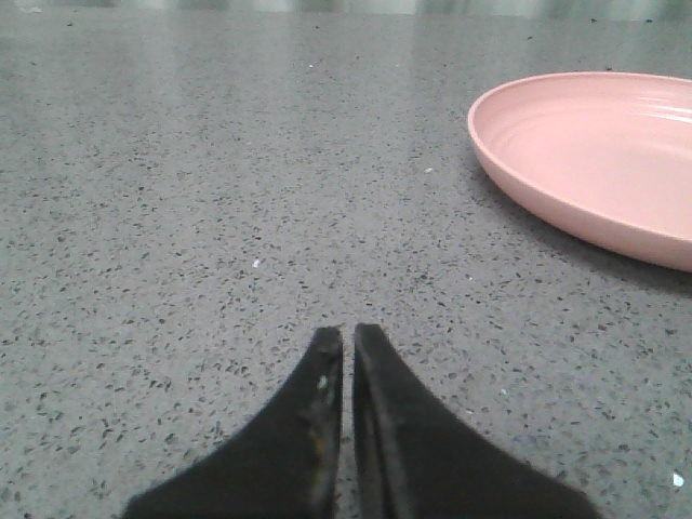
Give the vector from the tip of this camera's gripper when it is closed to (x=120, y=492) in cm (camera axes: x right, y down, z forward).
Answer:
(-5.7, 3.2, 2.1)

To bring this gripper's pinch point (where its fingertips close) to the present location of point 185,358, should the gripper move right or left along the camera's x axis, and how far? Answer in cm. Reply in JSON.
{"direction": "left", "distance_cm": 5.2}

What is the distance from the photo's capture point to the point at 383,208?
25.5 cm

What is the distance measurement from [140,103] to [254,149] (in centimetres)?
11.1

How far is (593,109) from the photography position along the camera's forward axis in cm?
33.3

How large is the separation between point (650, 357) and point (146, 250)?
192 mm

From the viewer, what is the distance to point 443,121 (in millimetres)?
346

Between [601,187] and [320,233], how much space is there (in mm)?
146

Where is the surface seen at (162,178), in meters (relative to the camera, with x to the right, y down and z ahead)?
(-0.094, -0.030, 0.273)

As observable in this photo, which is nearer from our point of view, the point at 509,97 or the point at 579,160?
the point at 579,160

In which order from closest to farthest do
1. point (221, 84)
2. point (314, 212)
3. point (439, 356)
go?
point (439, 356) < point (314, 212) < point (221, 84)

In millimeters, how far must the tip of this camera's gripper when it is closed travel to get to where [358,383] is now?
19

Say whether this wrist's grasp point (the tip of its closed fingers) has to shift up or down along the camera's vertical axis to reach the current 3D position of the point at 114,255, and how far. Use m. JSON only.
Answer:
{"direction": "up", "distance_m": 0.026}

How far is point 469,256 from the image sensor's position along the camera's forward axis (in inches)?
8.79

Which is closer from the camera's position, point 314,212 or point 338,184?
point 314,212

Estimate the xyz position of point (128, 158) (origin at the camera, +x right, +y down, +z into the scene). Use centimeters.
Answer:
(-11.9, -4.3, 29.2)

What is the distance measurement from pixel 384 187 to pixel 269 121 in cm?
10.8

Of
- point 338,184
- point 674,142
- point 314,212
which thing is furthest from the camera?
point 674,142

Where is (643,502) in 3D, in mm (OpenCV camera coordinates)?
(76, 68, 138)

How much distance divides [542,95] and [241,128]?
0.19 m

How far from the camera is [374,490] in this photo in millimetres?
75

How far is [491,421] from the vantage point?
15.7 cm

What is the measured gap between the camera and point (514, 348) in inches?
7.12

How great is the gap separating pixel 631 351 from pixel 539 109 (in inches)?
7.47

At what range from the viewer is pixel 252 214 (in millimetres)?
247

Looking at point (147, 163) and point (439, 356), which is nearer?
point (439, 356)

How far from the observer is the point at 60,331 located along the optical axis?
183 mm
